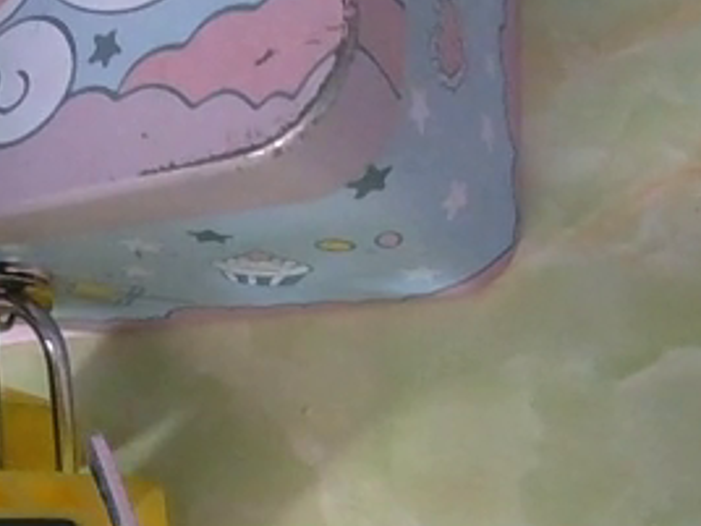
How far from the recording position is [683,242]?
177 mm

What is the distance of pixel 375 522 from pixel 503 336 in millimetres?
41

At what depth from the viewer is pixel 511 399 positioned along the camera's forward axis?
182 mm

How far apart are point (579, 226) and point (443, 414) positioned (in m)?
0.040

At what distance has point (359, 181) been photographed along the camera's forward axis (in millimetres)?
144

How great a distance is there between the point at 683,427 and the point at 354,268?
5.8 centimetres

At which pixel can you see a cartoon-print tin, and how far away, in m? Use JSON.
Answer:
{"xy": [103, 17], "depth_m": 0.147}

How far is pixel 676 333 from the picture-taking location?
0.569 ft

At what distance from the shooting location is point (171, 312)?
0.703ft

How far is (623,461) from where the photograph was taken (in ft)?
0.560

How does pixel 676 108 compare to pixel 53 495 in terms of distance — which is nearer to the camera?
pixel 53 495

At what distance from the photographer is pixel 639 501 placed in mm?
168

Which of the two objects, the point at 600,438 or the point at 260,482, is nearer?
the point at 600,438

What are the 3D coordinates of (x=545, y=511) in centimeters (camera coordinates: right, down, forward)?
(3.2, 4.2, 17.3)

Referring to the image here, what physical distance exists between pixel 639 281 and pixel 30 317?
0.107 metres

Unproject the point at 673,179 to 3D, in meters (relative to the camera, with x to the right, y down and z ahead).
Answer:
(0.053, -0.013, 0.181)

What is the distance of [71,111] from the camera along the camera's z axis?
14.5 cm

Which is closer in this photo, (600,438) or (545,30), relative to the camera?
(600,438)
